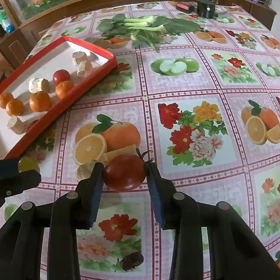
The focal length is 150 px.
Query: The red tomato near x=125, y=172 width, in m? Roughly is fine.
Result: 0.03
